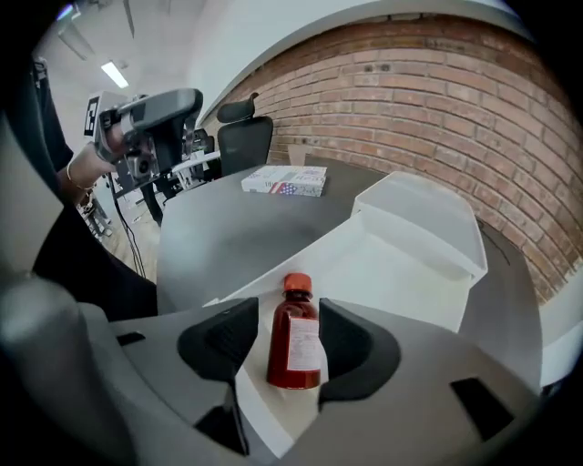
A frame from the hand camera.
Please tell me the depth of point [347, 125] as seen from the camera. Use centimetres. 52.5 cm
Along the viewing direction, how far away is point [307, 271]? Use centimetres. 16.1 cm
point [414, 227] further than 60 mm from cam yes
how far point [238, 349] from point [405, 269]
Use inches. 8.0 in
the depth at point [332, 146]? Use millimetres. 653 mm
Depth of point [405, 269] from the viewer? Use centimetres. 14.8 cm
